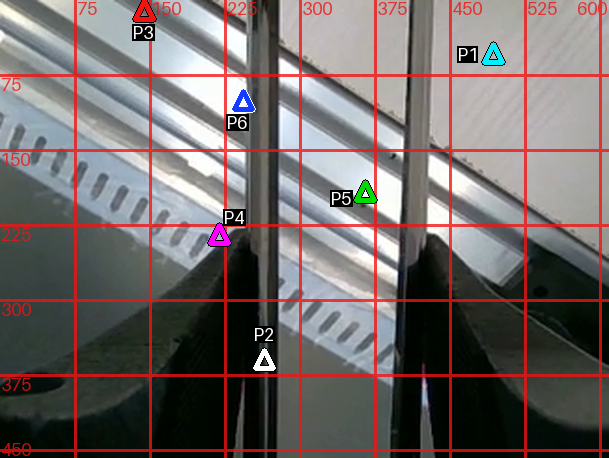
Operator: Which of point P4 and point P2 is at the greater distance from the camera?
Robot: Point P4.
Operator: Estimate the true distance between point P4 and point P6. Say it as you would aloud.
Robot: Eight centimetres.
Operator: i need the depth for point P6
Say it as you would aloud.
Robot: Thirty-one centimetres.
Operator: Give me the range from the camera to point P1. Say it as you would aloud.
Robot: Twenty-eight centimetres.
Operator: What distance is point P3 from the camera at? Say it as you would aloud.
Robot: Thirty centimetres.
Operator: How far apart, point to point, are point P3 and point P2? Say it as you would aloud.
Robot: Twenty centimetres.
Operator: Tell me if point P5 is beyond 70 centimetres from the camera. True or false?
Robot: False.
